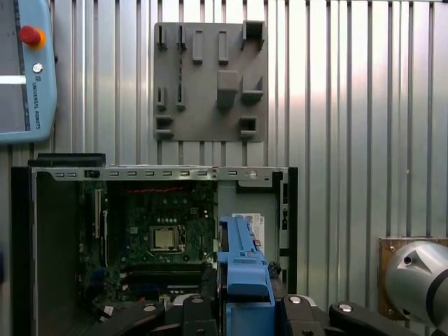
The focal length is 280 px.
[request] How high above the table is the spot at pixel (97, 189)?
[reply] 1 inch
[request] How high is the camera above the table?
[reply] 20 inches
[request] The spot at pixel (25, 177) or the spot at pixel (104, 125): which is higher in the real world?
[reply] The spot at pixel (25, 177)
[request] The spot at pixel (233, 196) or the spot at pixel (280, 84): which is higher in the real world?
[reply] The spot at pixel (233, 196)
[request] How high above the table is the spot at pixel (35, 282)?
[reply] 6 inches
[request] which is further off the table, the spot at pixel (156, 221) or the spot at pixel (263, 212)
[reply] The spot at pixel (263, 212)
